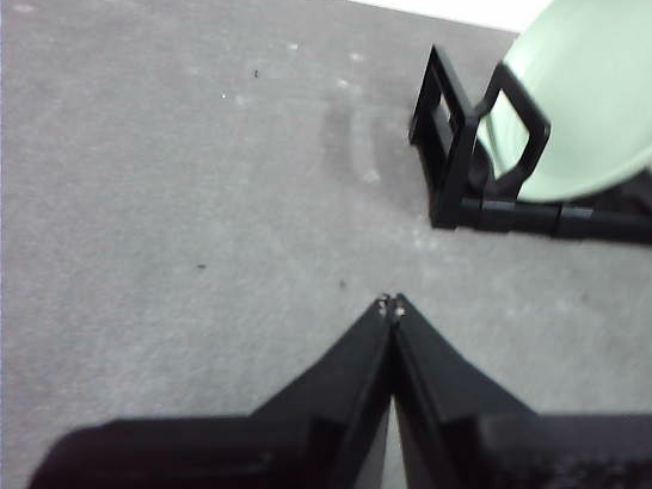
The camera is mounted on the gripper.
(1) distance from fingertips to the green plate at (625, 60)?
[A] 678 millimetres
[B] 310 millimetres
[C] 65 millimetres
[D] 142 millimetres
Solution: [B]
